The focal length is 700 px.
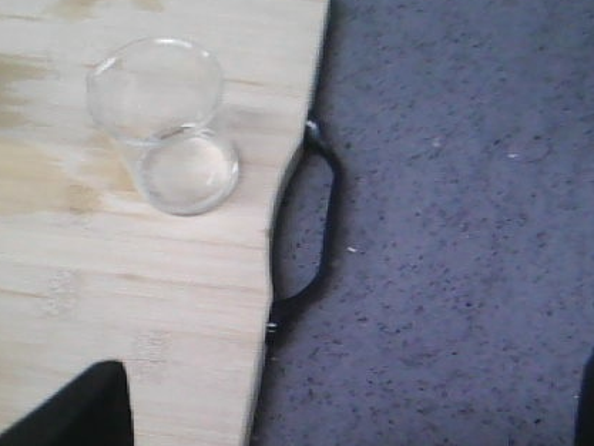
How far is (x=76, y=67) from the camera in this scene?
1.142 ft

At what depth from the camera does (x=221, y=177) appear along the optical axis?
313mm

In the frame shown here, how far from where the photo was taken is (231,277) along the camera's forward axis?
11.52 inches

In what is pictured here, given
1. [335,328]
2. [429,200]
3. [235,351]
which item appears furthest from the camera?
[429,200]

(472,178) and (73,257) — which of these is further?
(472,178)

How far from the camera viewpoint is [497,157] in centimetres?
33.3

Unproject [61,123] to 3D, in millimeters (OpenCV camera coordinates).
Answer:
(-107, -46, 333)

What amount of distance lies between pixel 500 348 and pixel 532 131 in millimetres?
114

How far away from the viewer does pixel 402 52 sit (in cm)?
36.5

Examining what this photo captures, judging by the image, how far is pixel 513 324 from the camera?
0.968ft

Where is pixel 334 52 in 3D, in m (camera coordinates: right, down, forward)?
(0.020, -0.090, 0.368)

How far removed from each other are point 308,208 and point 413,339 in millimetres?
78

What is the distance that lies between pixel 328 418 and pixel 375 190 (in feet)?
0.353

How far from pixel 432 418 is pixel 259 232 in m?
0.105

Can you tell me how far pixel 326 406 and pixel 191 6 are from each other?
211mm

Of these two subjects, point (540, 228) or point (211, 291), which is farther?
point (540, 228)

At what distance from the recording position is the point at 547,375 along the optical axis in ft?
0.933

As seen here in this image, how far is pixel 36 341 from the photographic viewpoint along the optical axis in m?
0.286

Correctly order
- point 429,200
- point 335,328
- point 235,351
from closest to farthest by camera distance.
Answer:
point 235,351, point 335,328, point 429,200

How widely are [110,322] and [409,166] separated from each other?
15.2 cm

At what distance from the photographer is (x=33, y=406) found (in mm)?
275

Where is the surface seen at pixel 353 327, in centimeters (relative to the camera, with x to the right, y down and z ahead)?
(2.4, 4.5, 29.9)

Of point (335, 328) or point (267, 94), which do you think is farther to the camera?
point (267, 94)
